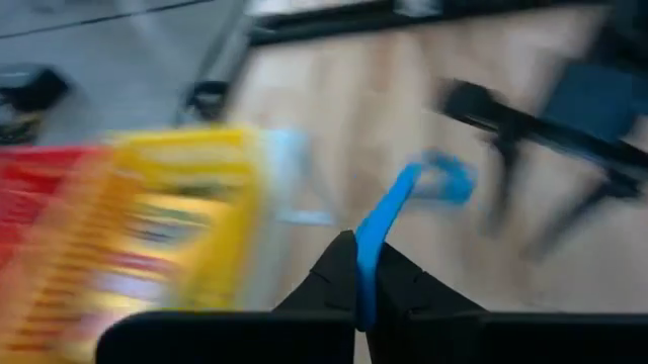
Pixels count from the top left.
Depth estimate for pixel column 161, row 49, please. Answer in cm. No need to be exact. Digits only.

257

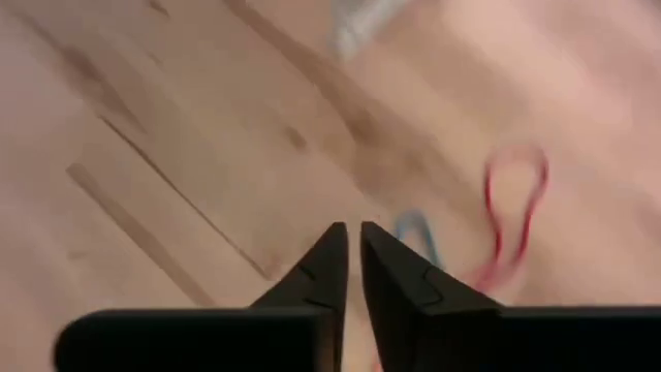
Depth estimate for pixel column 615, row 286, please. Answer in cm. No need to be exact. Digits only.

23

